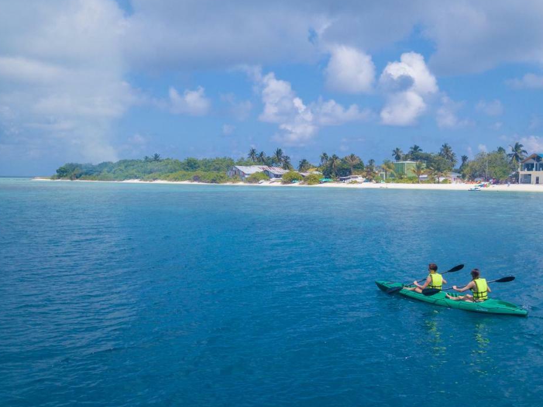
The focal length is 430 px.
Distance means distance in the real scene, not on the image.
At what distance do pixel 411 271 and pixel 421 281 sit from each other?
14.4 feet

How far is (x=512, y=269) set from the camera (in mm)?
22177

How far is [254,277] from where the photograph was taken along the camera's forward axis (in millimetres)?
21259

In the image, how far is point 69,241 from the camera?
31615mm

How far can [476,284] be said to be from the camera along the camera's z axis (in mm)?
15593

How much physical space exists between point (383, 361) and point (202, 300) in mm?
8157

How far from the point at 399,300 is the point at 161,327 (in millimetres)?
9291

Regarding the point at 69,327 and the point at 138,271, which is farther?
the point at 138,271

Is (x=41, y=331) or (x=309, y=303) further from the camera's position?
(x=309, y=303)

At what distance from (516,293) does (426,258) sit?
7.36 meters

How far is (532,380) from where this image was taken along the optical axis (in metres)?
10.9

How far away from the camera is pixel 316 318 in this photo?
1537cm

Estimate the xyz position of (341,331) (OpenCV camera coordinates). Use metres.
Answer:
(2.34, 4.28, 14.20)

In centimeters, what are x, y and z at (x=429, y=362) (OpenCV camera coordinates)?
(452, 455, 1202)

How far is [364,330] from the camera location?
14.4 metres

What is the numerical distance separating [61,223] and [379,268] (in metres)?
32.2

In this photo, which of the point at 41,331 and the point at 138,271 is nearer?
the point at 41,331

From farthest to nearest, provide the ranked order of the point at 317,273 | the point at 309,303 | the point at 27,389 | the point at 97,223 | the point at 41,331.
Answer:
the point at 97,223 → the point at 317,273 → the point at 309,303 → the point at 41,331 → the point at 27,389

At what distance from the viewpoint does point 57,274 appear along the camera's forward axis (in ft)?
71.3

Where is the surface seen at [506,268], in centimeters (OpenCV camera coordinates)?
(1269, 353, 2245)

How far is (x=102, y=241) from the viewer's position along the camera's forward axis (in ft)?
103

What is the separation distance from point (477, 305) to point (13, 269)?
22.0 m

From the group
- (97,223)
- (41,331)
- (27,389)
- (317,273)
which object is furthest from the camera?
(97,223)
